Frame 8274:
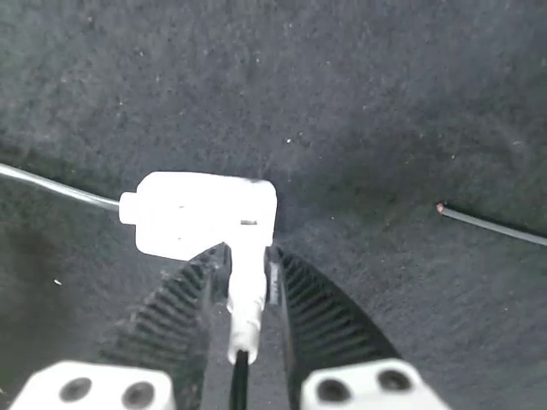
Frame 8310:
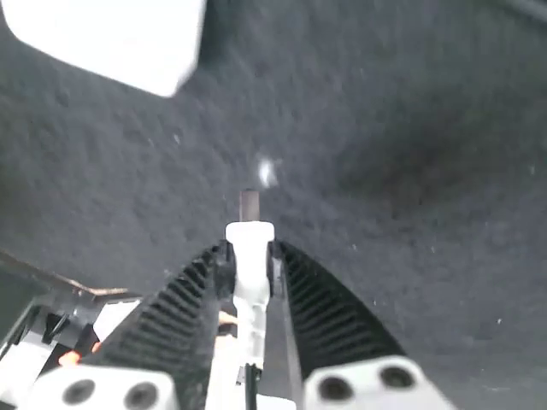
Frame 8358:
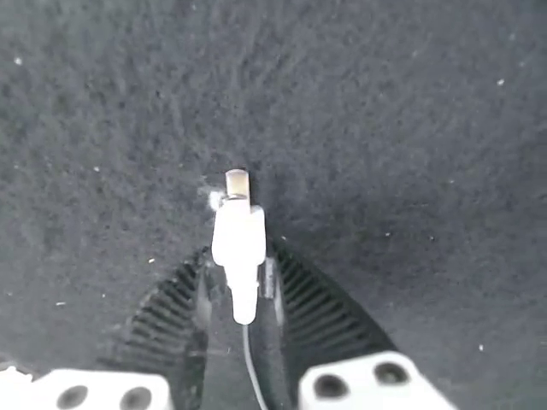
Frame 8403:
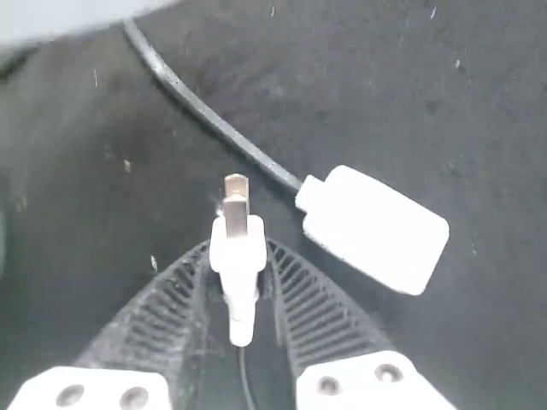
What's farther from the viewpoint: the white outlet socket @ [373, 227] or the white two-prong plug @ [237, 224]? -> white outlet socket
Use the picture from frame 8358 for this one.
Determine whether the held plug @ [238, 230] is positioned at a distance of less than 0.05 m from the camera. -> nope
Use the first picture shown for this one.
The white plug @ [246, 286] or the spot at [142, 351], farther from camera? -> white plug @ [246, 286]
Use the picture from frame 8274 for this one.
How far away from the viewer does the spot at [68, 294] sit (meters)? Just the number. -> 0.191
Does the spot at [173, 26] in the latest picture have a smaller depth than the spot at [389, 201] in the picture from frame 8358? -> nope
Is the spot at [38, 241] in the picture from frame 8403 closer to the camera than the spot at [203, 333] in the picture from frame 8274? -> nope
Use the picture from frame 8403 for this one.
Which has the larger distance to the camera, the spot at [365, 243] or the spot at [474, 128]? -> spot at [474, 128]
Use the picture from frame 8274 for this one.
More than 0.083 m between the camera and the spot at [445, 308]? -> yep
